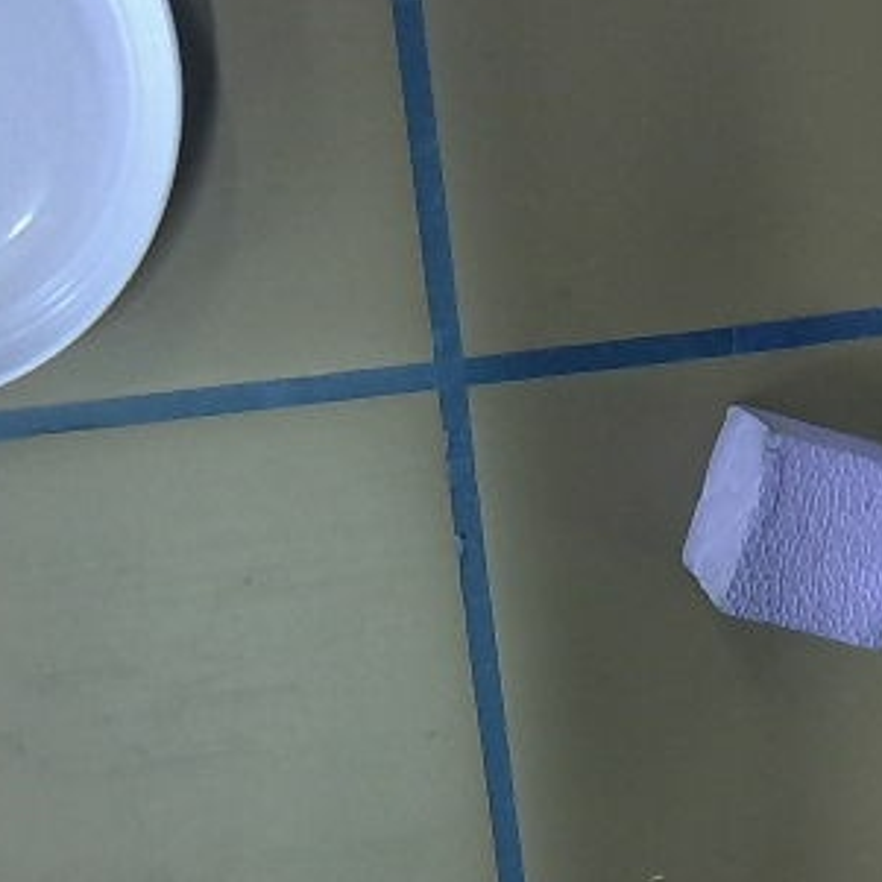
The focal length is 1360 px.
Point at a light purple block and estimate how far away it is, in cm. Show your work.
Location: (807, 528)
Opposite edges: (780, 625), (837, 434)
Apparent size = sqrt((837 - 780)**2 + (625 - 434)**2) = 199 px
Actual size ~ 6.2 cm
Distance = focal length * actual size / apparent size = 1360 * 6.2 / 199 = 42.4 cm
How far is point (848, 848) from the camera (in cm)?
51.0
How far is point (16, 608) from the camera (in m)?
0.474
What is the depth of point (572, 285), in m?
0.459
